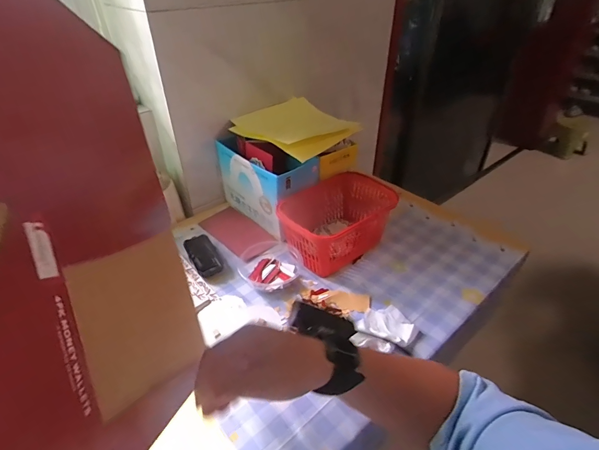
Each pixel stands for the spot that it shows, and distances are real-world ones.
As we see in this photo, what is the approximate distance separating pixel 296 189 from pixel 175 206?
310 millimetres

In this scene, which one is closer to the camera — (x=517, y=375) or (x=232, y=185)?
(x=232, y=185)

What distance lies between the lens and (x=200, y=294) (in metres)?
0.61

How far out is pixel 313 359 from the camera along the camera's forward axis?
11.97 inches

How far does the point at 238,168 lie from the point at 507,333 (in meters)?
1.48

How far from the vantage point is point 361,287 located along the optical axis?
646mm

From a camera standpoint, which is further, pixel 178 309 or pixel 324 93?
pixel 324 93

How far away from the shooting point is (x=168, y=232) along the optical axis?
449 millimetres

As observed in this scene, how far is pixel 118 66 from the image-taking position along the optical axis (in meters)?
0.44

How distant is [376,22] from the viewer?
56.49 inches

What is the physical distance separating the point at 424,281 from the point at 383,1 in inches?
46.48

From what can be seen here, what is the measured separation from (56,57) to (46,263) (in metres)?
0.24

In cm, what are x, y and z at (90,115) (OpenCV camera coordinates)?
(-22.6, -11.8, 38.1)

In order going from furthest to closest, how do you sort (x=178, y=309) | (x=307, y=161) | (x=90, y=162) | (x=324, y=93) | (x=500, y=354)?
(x=324, y=93) → (x=500, y=354) → (x=307, y=161) → (x=178, y=309) → (x=90, y=162)

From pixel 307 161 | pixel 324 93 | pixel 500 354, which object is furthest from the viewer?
pixel 324 93

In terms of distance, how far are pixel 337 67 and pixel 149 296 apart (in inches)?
64.86

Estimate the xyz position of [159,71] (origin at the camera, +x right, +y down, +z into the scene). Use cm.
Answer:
(-25.8, -28.2, 64.9)

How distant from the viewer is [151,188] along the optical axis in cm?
43.8

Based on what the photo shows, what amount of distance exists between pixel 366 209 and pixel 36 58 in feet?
1.98

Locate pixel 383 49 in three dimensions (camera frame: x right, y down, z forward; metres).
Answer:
(0.356, -0.742, 1.493)

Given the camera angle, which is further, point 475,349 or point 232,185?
point 475,349

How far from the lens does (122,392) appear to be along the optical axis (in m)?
0.36

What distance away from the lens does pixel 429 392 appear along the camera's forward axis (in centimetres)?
37.7
